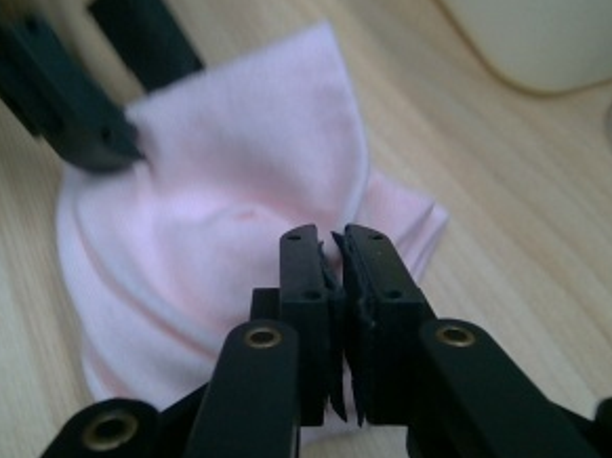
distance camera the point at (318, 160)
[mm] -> 105 millimeters from the camera.
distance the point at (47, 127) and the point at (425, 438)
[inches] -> Best guess: 4.3 inches.
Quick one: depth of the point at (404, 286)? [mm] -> 69 millimeters or so.
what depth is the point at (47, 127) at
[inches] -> It's about 4.4 inches away.
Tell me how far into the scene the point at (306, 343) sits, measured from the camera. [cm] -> 6.7 centimeters from the camera.
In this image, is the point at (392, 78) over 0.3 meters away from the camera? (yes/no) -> no
